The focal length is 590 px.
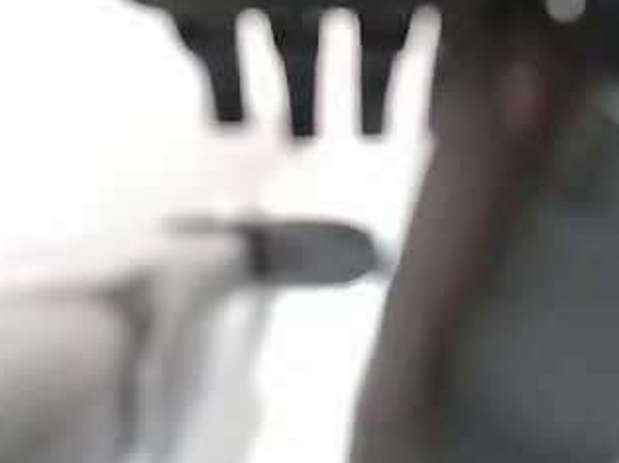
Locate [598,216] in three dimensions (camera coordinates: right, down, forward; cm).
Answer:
(2.6, -0.1, 5.1)

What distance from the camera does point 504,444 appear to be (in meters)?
0.066

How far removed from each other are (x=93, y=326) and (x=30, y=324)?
0.036 ft

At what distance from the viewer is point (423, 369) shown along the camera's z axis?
70mm

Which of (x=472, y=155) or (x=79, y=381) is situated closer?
(x=472, y=155)

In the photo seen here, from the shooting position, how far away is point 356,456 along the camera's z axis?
8.7 centimetres

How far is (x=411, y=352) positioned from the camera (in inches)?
2.79

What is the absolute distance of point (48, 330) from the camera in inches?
3.58

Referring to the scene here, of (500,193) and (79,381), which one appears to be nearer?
(500,193)

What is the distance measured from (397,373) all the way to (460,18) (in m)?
0.042

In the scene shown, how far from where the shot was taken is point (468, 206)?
0.060 metres

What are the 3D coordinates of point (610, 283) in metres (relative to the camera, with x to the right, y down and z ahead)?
(0.028, 0.005, 0.055)

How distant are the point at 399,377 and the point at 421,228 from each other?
1.9 cm

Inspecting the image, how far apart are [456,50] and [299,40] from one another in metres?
0.107

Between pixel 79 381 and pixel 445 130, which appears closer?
pixel 445 130

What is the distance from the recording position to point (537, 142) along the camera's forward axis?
5.3 centimetres

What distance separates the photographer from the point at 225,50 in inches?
5.77

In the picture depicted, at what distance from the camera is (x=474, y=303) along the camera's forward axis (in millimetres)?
62

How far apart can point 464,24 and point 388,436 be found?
5.2cm

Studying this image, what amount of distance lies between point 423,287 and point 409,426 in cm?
1.9

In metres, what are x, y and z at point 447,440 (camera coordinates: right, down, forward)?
(0.016, 0.024, 0.071)
